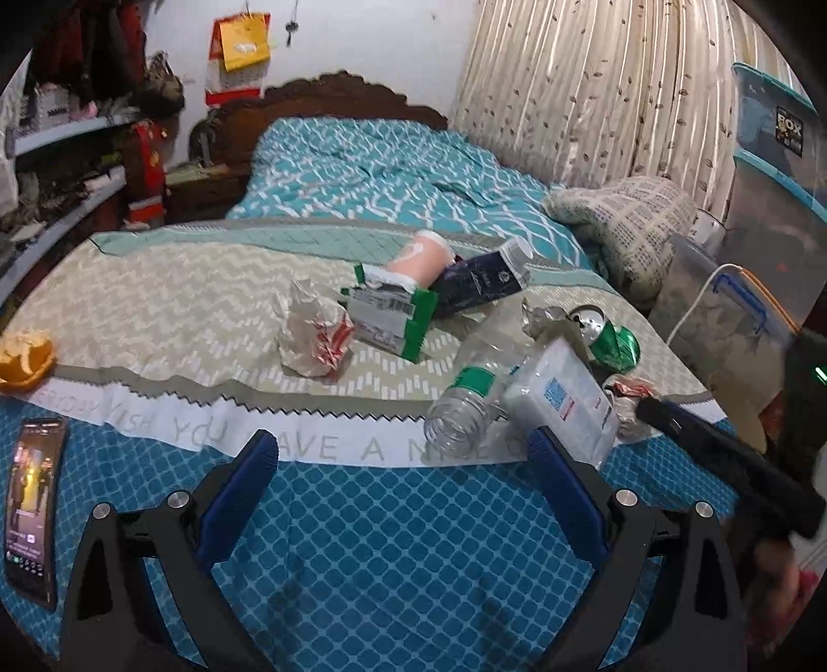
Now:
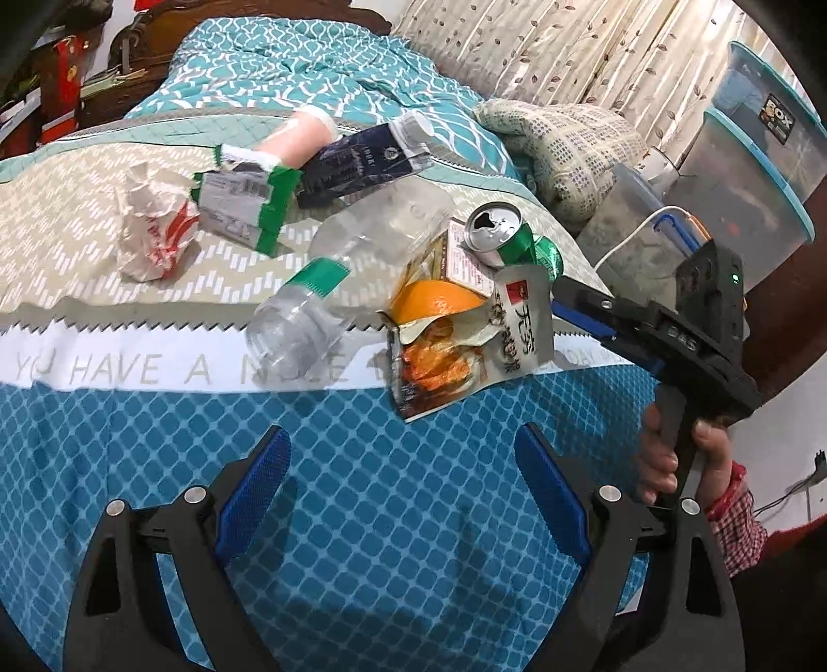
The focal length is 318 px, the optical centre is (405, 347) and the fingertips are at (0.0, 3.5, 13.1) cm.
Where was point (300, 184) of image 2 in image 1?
[436, 303]
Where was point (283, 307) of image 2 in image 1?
[452, 404]
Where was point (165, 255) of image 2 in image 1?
[332, 357]
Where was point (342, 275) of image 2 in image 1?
[491, 379]
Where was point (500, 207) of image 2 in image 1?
[586, 309]
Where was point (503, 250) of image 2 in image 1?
[593, 347]
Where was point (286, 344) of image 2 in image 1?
[458, 431]
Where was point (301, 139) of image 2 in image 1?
[428, 262]
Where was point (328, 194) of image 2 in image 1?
[452, 308]
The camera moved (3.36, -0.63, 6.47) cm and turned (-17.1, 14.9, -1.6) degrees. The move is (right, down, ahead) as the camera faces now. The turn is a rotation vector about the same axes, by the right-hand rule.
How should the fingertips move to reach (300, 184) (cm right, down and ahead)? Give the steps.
Match in image 1: (436, 303)
Lens distortion: too large to triangulate
Depth ≈ 24.7 cm
Right of the camera ≈ -9.4 cm
Down from the camera ≈ -14.6 cm
Offset = (right, down, depth) - fingertips = (-9.4, -14.6, 24.7) - (0.0, 3.5, 13.1) = (-9.4, -18.1, 11.6) cm
Between the fingers? no
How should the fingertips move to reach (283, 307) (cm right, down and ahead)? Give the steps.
Match in image 1: (452, 404)
Lens distortion: too large to triangulate
Depth ≈ 13.7 cm
Right of the camera ≈ -5.6 cm
Down from the camera ≈ -1.8 cm
Offset = (right, down, depth) - fingertips = (-5.6, -1.8, 13.7) - (0.0, 3.5, 13.1) = (-5.6, -5.3, 0.6) cm
Between the fingers? no
